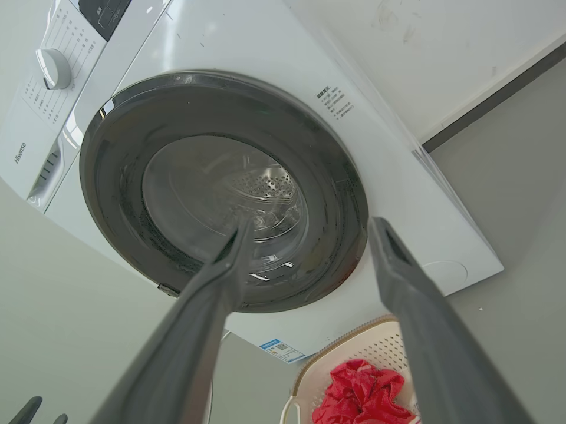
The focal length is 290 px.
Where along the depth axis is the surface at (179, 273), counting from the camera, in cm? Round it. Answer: Looks like 64 centimeters.
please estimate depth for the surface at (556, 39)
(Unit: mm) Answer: The depth is 760 millimeters.
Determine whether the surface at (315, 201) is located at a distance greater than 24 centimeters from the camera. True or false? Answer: True
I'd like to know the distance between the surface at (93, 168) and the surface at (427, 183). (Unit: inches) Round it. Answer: It's about 21 inches.
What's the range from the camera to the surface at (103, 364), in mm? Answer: 1173 millimeters, roughly.
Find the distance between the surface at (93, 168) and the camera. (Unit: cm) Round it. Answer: Depth: 49 centimeters.
